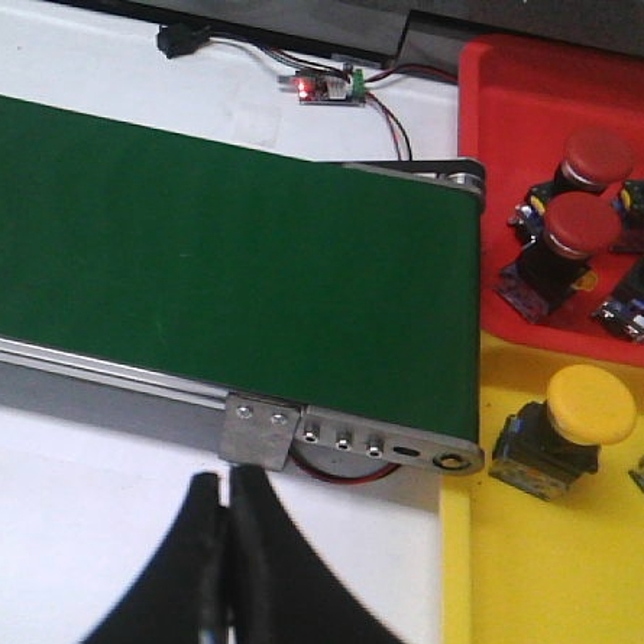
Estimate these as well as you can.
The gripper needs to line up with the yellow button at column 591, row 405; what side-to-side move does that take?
15.4 centimeters to the right
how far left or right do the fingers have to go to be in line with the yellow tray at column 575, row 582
16.5 centimeters to the right
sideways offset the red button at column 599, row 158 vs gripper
20.0 centimeters to the right
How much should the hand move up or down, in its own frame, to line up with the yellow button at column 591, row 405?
6.8 centimeters down
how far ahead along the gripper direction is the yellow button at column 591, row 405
18.1 centimeters
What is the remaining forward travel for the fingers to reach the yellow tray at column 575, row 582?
18.3 centimeters
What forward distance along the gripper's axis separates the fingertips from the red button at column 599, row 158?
30.2 centimeters
